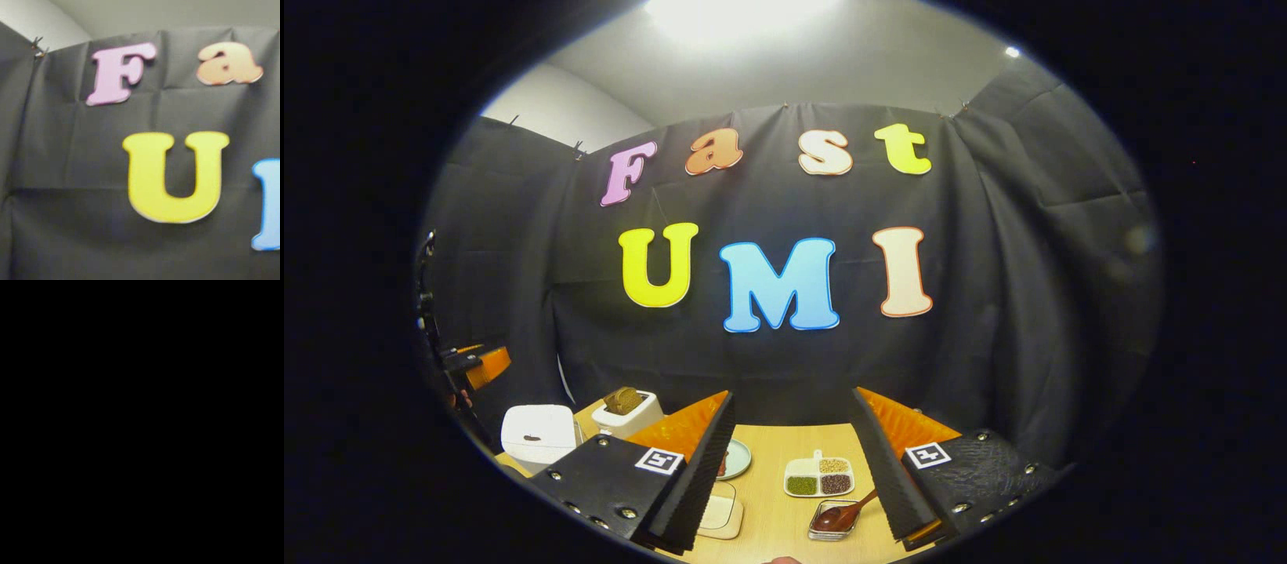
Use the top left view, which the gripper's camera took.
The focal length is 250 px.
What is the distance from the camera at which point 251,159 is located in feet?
2.54

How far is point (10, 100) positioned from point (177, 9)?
1.86 m

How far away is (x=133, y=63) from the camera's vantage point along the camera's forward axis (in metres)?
1.09

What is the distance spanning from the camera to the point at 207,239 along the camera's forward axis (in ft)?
2.35

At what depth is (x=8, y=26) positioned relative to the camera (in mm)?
1077

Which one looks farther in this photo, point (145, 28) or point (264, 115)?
point (145, 28)

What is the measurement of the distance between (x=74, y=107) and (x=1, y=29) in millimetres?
666

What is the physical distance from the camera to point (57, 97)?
1117mm

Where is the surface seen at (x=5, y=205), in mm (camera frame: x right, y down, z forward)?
(-561, 280, 883)

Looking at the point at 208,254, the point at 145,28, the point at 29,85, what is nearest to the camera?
the point at 208,254

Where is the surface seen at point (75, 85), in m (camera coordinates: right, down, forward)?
(-0.294, -0.299, 1.123)

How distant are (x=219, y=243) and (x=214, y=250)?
0.112 feet

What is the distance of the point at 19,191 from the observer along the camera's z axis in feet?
3.06

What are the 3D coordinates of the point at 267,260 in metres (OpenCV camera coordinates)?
(0.421, 0.418, 0.634)

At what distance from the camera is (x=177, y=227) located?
0.75 metres

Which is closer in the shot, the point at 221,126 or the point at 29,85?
the point at 221,126

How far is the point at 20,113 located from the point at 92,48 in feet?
1.72

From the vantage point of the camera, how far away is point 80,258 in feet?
2.54

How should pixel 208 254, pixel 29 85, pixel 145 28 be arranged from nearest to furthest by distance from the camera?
1. pixel 208 254
2. pixel 29 85
3. pixel 145 28

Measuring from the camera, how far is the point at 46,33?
186.6 cm

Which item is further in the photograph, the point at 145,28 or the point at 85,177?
the point at 145,28

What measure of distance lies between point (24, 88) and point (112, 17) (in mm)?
1681

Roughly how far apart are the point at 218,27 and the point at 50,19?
1.60 meters
